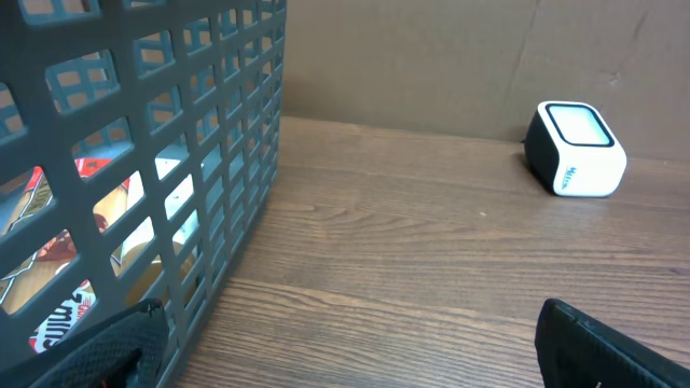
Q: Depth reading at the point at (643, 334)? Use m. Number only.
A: 0.289
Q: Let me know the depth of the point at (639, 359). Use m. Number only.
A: 0.062
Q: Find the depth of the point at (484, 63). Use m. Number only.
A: 0.545
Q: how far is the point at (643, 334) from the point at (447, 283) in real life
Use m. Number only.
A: 0.161
